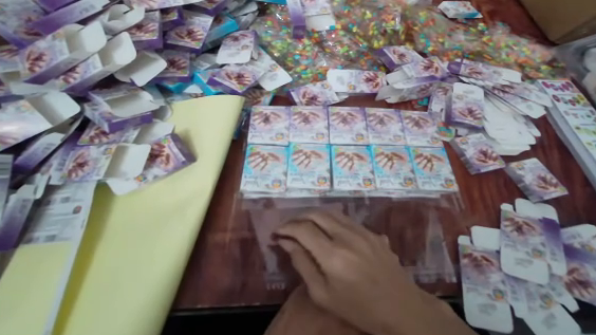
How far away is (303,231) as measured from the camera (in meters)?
0.300

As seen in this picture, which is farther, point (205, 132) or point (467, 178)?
point (467, 178)

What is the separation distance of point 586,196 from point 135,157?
1.671ft

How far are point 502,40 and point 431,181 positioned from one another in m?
0.385

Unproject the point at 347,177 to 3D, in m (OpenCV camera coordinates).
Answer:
(0.049, 0.011, 0.335)

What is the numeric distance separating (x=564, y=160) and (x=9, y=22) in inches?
25.47

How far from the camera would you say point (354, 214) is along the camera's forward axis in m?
0.384

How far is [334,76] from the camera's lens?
1.326 ft

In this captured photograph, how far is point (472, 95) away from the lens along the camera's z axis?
1.373 ft

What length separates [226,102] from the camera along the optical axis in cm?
34.3

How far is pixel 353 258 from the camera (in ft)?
0.891

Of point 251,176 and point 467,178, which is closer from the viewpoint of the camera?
point 251,176

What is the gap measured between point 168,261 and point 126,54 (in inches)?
9.13

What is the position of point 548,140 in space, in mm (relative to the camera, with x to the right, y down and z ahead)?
(339, -46, 444)

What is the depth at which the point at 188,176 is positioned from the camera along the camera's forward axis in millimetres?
334

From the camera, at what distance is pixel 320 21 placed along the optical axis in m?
0.393

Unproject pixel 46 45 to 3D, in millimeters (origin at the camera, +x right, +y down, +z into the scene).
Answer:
(-212, -133, 257)

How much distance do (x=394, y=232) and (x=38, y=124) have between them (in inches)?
14.60

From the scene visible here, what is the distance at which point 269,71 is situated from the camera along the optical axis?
38.5 centimetres

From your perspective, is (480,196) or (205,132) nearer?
(205,132)

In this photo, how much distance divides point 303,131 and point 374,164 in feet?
0.275
